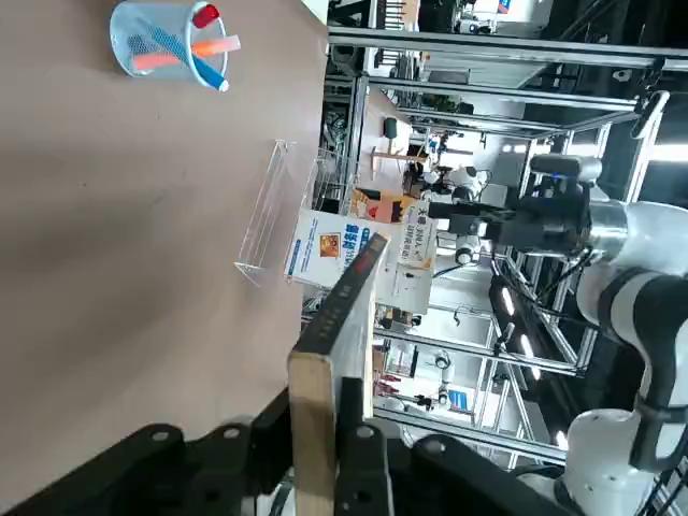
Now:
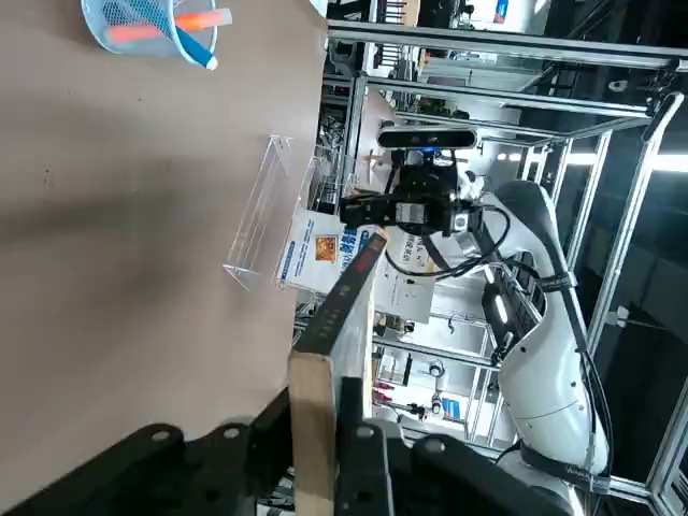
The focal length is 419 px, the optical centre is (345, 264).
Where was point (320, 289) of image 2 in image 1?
[325, 284]
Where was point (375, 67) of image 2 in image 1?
[376, 66]
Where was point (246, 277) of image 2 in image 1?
[256, 274]
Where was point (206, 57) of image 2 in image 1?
[219, 80]
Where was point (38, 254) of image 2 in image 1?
[77, 257]
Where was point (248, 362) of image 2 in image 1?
[259, 354]
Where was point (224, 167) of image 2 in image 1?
[233, 172]
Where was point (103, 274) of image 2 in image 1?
[130, 274]
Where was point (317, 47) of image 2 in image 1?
[318, 53]
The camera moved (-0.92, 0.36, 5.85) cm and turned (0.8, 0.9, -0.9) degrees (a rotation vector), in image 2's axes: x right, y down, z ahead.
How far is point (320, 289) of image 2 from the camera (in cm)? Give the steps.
Same point in image 1: (325, 284)
Lens distortion: small
Corrected for the turn = (325, 284) rotated by (-0.8, -0.9, 0.9) degrees = (318, 290)
Shift in x = 318 − 320 = -2 px, too small to triangulate
Depth ≈ 84.6 cm
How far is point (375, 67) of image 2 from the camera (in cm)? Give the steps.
Same point in image 1: (376, 66)
Lens distortion: small
Corrected for the turn = (376, 66) rotated by (-0.8, -0.9, 0.9) degrees = (372, 74)
Shift in y = 74 − 67 = 7 px, too small to triangulate
Depth ≈ 188.7 cm
